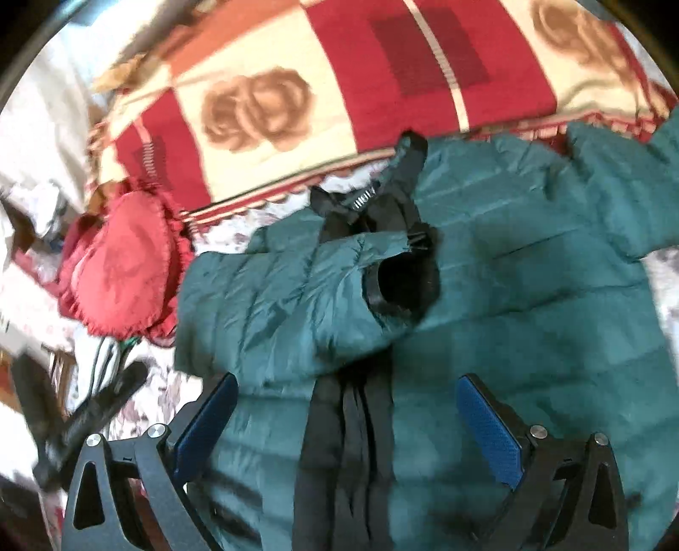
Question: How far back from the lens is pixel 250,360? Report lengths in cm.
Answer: 21.0 cm from the camera.

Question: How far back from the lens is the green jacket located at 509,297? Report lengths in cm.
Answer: 14.1 cm from the camera.

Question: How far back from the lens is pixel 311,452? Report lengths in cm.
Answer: 15.3 cm from the camera.

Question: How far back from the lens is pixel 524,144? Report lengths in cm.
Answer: 18.9 cm from the camera.

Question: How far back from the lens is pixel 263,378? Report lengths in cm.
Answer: 20.4 cm from the camera.

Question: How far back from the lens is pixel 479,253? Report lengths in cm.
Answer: 17.3 cm from the camera.

